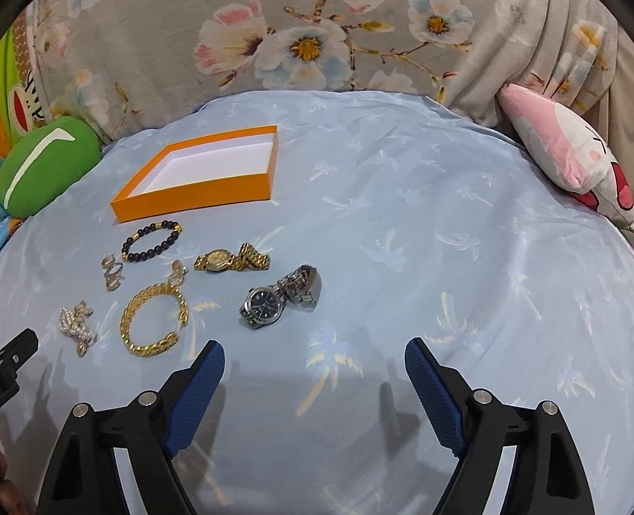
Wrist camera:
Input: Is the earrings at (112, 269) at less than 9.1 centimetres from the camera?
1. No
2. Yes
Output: 1
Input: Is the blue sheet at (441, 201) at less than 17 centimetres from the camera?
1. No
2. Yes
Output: 1
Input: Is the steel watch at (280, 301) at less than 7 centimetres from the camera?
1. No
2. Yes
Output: 1
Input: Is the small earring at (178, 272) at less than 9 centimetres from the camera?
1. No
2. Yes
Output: 1
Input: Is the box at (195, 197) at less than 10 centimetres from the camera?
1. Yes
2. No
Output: 2
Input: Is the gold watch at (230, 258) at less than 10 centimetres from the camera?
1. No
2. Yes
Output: 1
